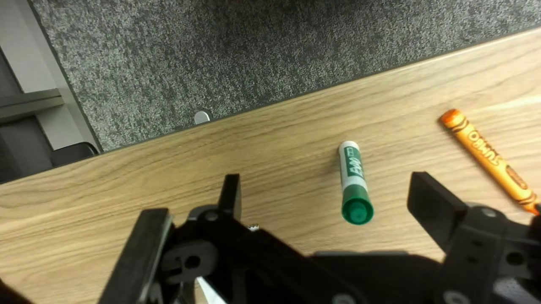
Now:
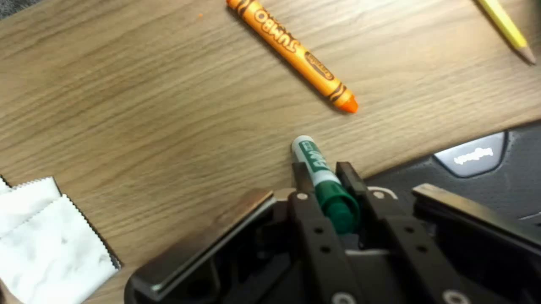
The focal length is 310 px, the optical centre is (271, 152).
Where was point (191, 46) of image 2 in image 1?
[399, 145]
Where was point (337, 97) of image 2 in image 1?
[528, 203]
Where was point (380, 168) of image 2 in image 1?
out of view
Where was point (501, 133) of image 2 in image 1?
out of view
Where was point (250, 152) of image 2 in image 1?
hidden
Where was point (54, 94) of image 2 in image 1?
[276, 167]
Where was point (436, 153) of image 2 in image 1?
out of view
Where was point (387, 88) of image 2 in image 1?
out of view
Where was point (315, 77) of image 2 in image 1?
[509, 184]
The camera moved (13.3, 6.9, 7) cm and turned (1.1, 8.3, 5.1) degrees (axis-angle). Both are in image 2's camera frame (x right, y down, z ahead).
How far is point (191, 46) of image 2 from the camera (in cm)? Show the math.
Match in image 1: (399, 145)
Lens distortion: small
With the camera's turn undone = (399, 145) rotated by (-1.1, -8.3, -5.1) degrees = (348, 142)
Parallax in x = 348 - 191 = 157 px
Pixels from centre = 348 - 271 = 77 px
Depth = (focal length * move right - pixels from centre * move ahead) / parallax = (310 * 13.3 - 77 * 7) / 157 = (4123 - 539) / 157 = 3584 / 157 = 22.8 cm
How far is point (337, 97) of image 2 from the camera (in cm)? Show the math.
Match in image 1: (528, 203)
Lens distortion: small
With the camera's turn undone = (528, 203) rotated by (-1.1, -8.3, -5.1) degrees = (464, 185)
Parallax in x = 464 - 337 = 127 px
Pixels from centre = 464 - 271 = 193 px
Depth = (focal length * move right - pixels from centre * move ahead) / parallax = (310 * 13.3 - 193 * 7) / 127 = (4123 - 1351) / 127 = 2772 / 127 = 21.8 cm
